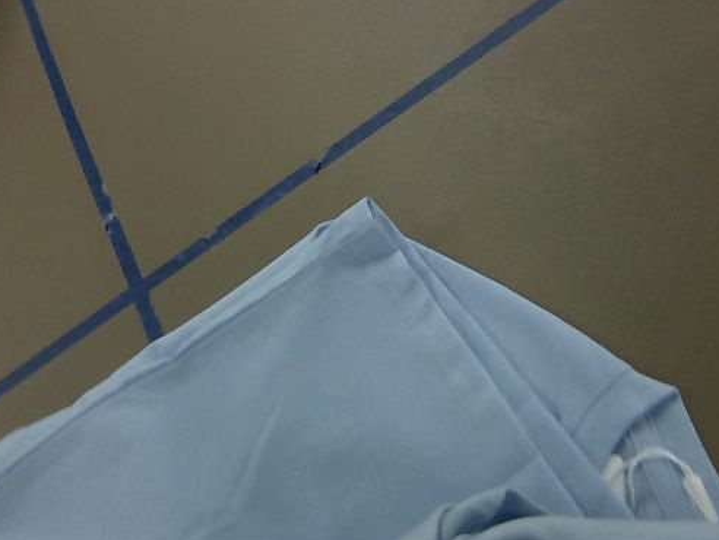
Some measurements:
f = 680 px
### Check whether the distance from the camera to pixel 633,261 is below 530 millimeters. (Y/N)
Y

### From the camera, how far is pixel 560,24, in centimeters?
About 36.5 centimeters

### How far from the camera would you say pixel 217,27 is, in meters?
About 0.465 meters

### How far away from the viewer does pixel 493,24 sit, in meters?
About 0.382 meters

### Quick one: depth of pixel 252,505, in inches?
About 12.7 inches

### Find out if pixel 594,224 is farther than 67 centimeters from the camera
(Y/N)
N

